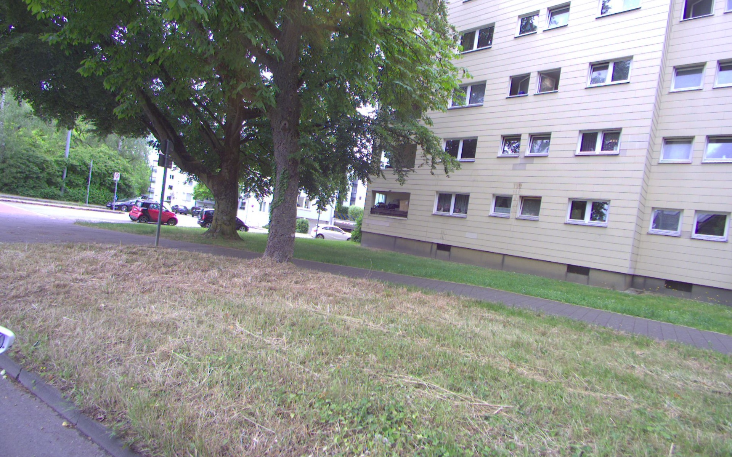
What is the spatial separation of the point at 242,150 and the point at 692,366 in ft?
62.0

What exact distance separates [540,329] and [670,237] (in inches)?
487

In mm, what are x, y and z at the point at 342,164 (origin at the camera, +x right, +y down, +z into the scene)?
(-1202, -3389, 17808)

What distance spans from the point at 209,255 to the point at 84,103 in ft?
31.5

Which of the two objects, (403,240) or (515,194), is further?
(403,240)

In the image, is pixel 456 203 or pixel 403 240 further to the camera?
pixel 403 240

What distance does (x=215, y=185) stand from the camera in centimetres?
1531

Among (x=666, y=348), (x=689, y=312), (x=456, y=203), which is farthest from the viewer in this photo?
(x=456, y=203)

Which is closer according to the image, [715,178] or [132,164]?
[715,178]

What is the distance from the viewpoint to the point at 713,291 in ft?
43.2

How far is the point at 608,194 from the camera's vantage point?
14.2 metres

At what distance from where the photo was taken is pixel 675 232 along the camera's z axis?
14072 mm

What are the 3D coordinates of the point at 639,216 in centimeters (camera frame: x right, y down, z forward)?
(1002, -80, 1387)

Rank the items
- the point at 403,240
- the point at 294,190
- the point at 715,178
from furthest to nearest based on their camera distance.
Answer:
the point at 403,240 → the point at 715,178 → the point at 294,190

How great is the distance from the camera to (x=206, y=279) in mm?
6235

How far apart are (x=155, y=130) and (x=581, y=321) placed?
1603 cm

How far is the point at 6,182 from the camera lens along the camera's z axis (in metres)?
32.4

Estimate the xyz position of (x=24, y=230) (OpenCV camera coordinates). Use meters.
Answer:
(-11.08, -0.25, 12.15)

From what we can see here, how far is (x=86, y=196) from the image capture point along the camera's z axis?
3772 cm

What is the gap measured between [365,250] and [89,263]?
1405 cm

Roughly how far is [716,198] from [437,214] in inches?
417

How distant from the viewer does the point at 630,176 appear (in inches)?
542

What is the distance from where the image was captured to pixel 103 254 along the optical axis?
777 cm
